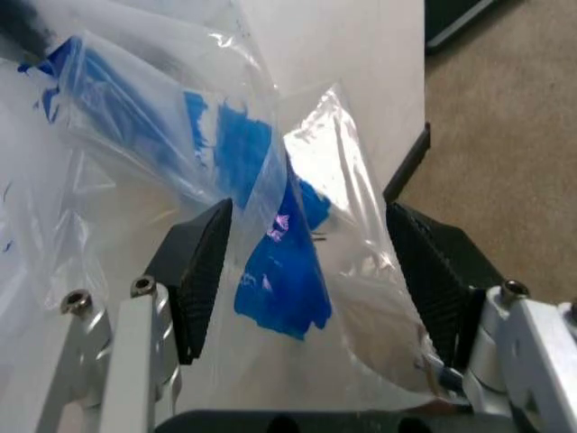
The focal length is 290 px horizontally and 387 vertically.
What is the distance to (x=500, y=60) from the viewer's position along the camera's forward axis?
769 millimetres

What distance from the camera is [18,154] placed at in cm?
19.8

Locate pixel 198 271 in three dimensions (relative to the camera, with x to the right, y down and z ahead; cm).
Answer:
(-3.1, 1.4, 10.3)

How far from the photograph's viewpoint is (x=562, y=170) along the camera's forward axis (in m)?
0.589

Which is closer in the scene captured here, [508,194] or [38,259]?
[38,259]

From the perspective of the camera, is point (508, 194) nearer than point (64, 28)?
No

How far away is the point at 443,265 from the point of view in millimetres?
100

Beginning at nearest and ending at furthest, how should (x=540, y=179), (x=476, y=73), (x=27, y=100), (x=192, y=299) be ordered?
(x=192, y=299)
(x=27, y=100)
(x=540, y=179)
(x=476, y=73)

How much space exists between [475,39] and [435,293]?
97.3 cm

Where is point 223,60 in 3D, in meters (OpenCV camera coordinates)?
(-0.067, -0.125, 0.307)

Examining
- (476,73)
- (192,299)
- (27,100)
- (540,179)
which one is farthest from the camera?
(476,73)

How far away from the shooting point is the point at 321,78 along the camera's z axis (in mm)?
422

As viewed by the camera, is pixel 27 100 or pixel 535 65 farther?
pixel 535 65

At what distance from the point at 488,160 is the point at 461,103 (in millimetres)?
159

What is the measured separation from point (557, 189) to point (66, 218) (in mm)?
794

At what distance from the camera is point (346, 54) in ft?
1.448

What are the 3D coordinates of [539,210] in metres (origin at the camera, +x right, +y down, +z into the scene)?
(0.499, -0.013, 0.573)

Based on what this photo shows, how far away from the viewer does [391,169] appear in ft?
2.150

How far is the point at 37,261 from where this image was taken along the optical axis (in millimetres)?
211

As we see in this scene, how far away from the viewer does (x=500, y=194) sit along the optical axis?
0.614 m

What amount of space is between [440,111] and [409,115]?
0.200 meters

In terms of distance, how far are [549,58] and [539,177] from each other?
28.8 cm

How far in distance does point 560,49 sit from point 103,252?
100.9cm
